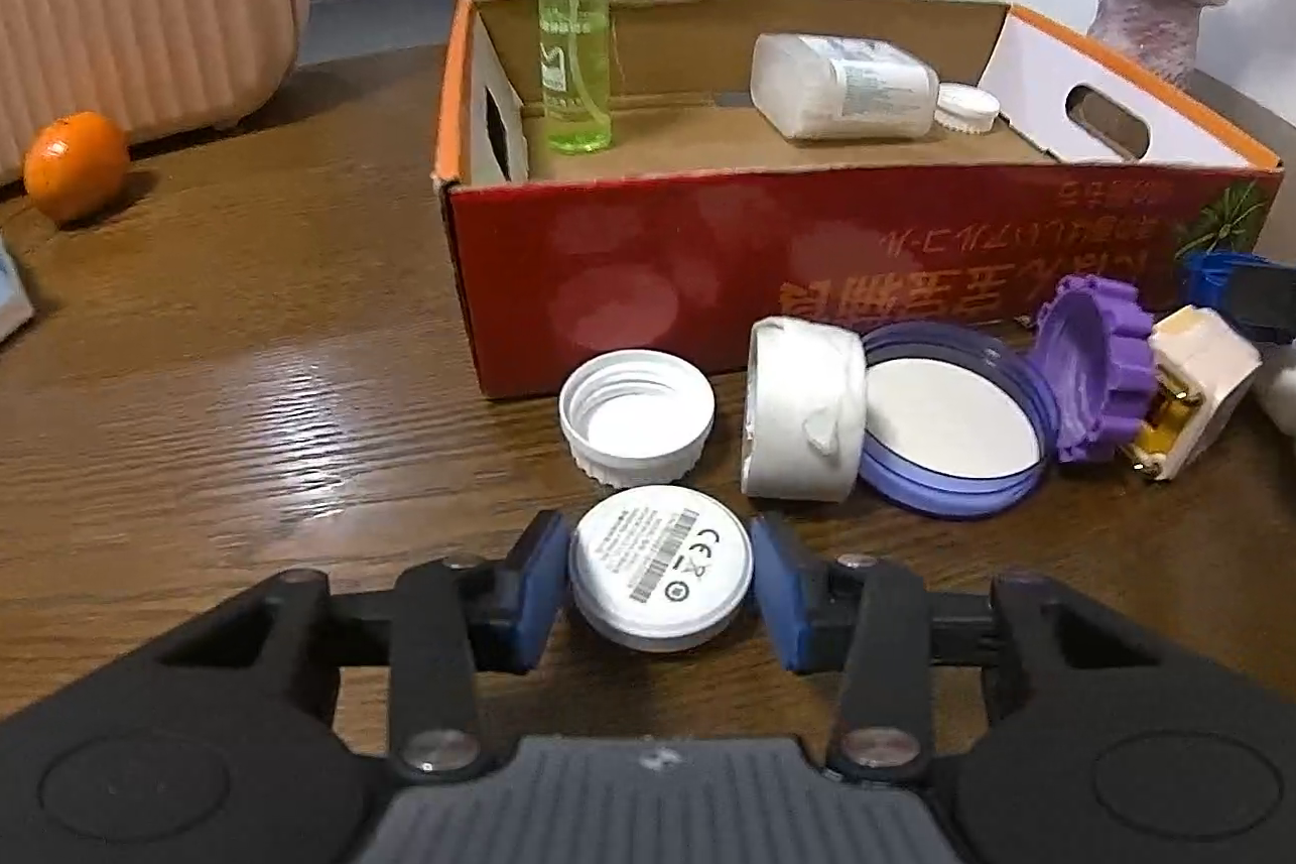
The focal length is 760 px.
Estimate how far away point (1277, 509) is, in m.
0.182
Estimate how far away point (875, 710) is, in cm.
6.7
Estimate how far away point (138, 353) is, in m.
0.232
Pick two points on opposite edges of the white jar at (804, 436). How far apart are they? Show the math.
True size ≈ 4.3 cm
Endpoints: (799, 501), (813, 323)
Size in the image = √((813 − 799)² + (501 − 323)²) = 179 px
